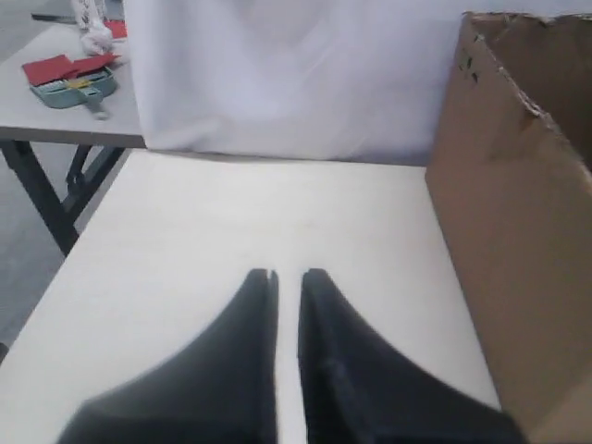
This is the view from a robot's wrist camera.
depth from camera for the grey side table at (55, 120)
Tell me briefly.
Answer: Around 32.0 inches.
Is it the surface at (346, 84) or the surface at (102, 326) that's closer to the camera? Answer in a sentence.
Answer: That's the surface at (102, 326).
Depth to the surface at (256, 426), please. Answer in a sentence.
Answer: I'd say 2.0 inches.
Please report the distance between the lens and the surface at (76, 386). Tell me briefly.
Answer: Approximately 15.7 inches.
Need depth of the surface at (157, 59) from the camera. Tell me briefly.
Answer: 21.2 inches or so.
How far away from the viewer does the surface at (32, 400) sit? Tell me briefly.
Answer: Approximately 15.4 inches.
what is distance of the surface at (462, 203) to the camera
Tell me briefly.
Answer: Roughly 18.0 inches.
